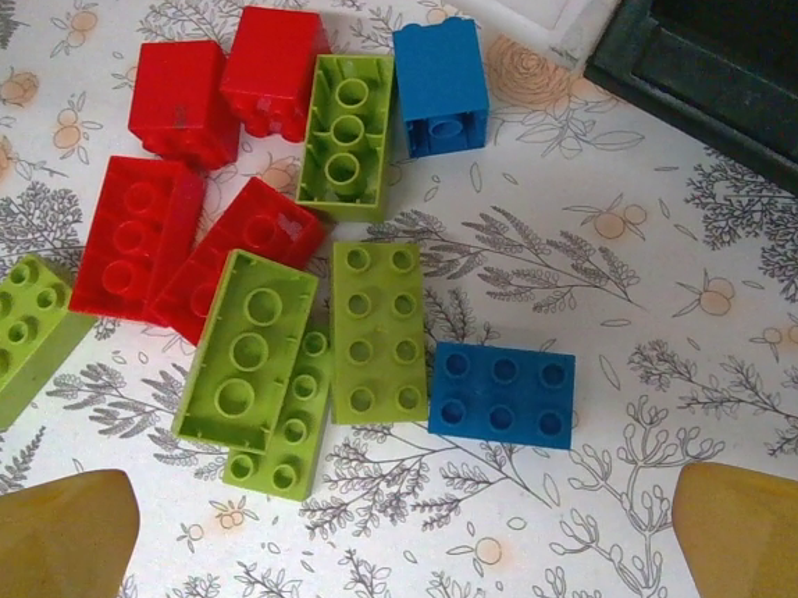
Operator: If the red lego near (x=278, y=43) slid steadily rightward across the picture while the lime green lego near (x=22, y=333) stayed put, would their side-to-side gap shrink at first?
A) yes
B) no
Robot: B
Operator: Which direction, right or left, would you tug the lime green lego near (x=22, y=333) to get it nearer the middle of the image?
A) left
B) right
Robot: B
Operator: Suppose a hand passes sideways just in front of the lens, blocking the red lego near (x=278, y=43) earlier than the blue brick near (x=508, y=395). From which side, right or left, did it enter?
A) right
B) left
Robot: B
